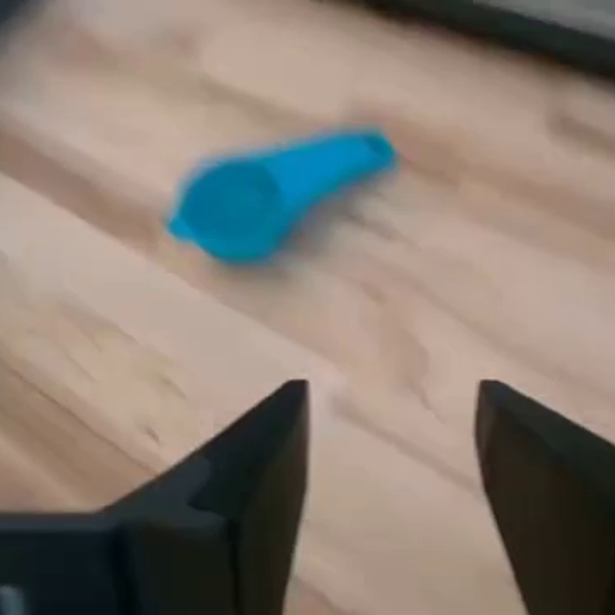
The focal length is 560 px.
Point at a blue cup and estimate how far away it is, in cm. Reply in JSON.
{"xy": [255, 190], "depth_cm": 32.1}
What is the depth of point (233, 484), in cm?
6.6
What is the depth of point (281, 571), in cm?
8.3
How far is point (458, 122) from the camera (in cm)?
33.6
